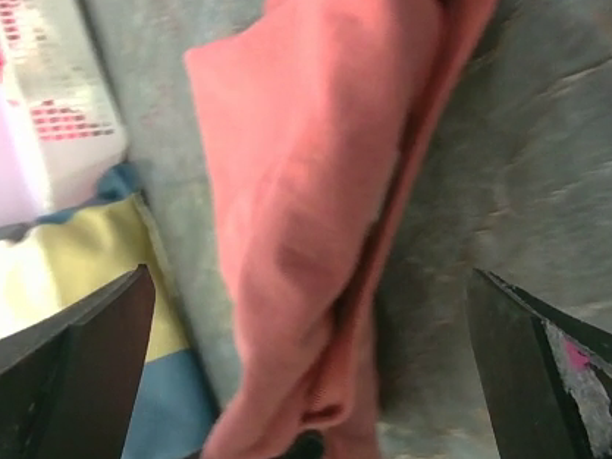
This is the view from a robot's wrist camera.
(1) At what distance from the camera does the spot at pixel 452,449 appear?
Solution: About 11.0 inches from the camera.
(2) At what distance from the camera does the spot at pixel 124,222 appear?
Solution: About 25.7 inches from the camera.
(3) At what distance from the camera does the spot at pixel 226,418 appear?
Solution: About 7.1 inches from the camera.
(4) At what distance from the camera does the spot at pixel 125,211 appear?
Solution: About 25.9 inches from the camera.
